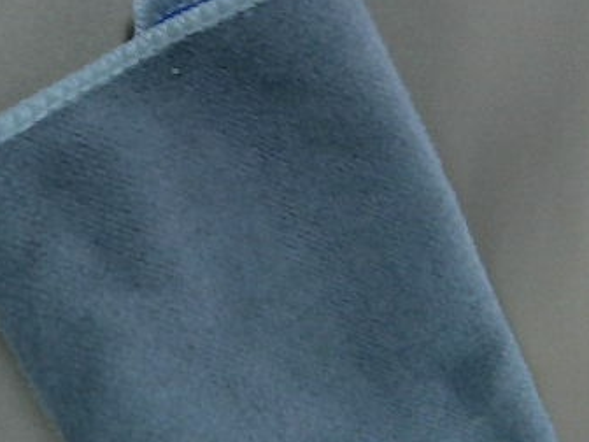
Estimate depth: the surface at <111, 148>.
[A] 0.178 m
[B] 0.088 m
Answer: [A]
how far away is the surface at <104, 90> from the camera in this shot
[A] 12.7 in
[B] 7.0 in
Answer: [B]
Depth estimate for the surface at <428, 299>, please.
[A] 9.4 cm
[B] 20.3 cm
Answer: [B]
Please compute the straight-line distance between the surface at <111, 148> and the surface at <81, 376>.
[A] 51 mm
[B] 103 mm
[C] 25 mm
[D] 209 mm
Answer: [A]
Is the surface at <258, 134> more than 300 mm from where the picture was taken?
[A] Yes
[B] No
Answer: [B]
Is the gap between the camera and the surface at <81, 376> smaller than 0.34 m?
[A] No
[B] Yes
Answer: [B]
